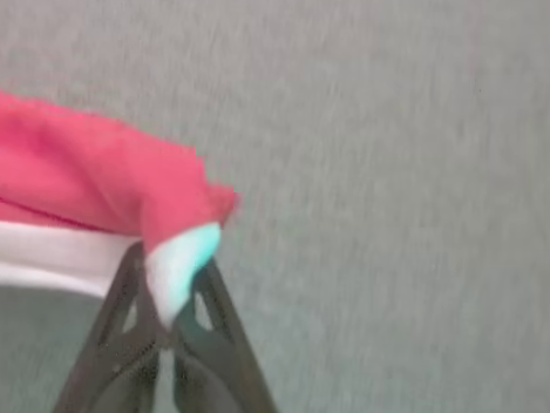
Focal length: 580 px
[request] How far back from the lens is the point at (286, 70)? Report lengths in meters. Return JSON.
[reply] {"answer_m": 0.265}
[request] Could you check which is nearer to the camera, the point at (421, 374) or the point at (516, 197)? Return JSON.
[reply] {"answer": "point at (421, 374)"}
[request] Which one is more in the foreground, the point at (256, 259) or the point at (547, 204)? Return JSON.
[reply] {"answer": "point at (256, 259)"}
[request] Depth of the point at (343, 299) from the viewer? Report lengths in meters. Return JSON.
[reply] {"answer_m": 0.228}
[request] how far is it the point at (421, 374) to the point at (286, 70)
Report lengths in meters. Return JSON.
[reply] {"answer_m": 0.137}
[request] how far between the point at (401, 203) and the point at (547, 204)
Report lengths in meters. Return JSON.
[reply] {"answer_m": 0.074}
[request] What is the distance between the point at (516, 197) and the point at (343, 299), measured point to point? Report lengths in meters. Return JSON.
[reply] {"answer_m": 0.103}
